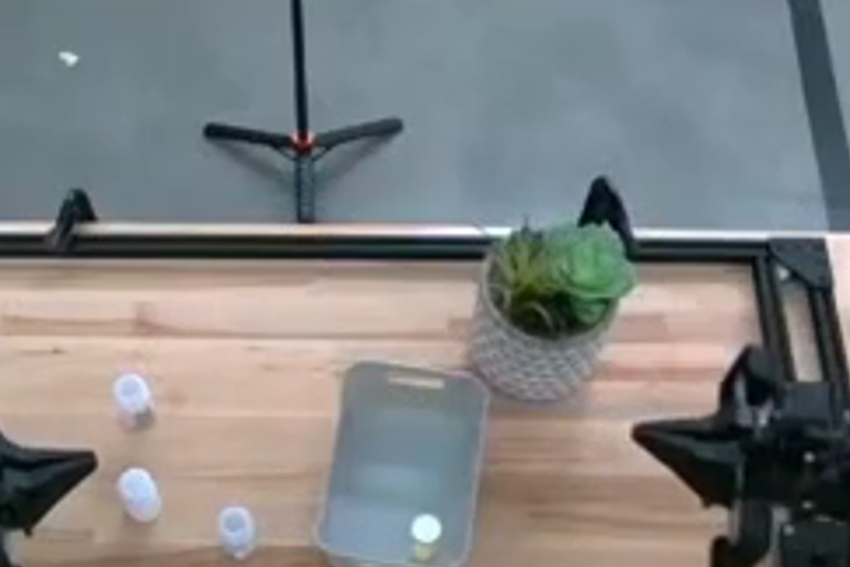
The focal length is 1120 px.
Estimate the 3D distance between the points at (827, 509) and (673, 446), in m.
0.122
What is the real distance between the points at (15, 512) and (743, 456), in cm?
55.7
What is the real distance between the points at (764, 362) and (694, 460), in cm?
10.2
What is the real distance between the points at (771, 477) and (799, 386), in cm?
7.0
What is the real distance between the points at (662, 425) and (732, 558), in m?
0.114
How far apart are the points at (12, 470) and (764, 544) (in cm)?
57.4
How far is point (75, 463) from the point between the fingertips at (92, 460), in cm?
1.5
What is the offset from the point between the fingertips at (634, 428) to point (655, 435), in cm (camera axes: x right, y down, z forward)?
1.3, 0.5, -1.1
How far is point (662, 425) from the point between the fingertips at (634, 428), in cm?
2.1
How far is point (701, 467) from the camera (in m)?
0.848
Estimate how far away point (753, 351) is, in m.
0.874
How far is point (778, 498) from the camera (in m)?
0.834
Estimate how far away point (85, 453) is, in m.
0.901
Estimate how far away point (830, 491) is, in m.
0.821
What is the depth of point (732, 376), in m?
0.906
